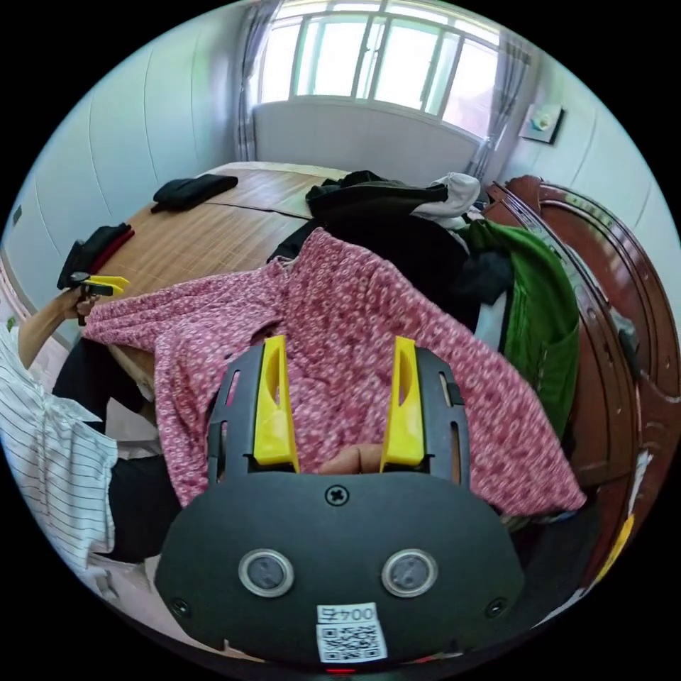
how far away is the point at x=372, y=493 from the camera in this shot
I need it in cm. about 4.4 cm
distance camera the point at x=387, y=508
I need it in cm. about 4.0 cm
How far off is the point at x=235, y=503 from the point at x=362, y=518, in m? about 0.034 m
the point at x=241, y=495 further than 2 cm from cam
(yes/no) yes
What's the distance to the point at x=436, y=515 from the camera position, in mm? about 37 mm
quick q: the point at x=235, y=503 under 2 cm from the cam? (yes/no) no
